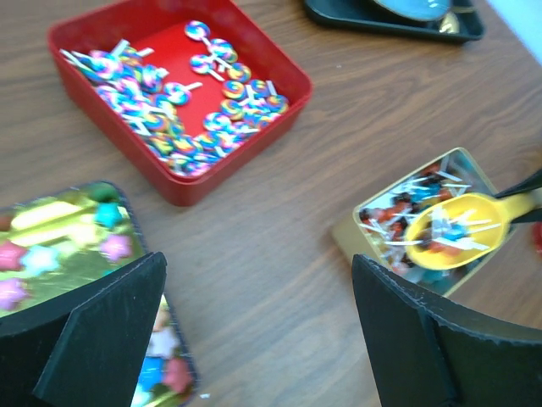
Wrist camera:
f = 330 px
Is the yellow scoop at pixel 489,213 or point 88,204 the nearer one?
It's point 88,204.

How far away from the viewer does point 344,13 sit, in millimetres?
492 mm.

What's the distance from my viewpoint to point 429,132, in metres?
Maybe 0.458 m.

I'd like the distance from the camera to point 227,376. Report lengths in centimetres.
Close to 27.5 cm.

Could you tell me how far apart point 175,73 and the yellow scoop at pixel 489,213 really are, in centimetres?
Approximately 36.2 cm.

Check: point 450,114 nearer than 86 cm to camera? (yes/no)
yes

